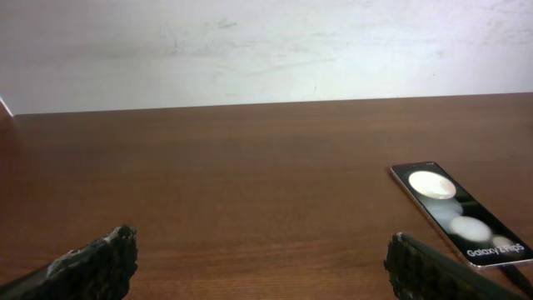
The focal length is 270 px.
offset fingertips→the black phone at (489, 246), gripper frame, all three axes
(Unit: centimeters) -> Right: 23.1 cm, down: 13.9 cm, forward: 13.6 cm
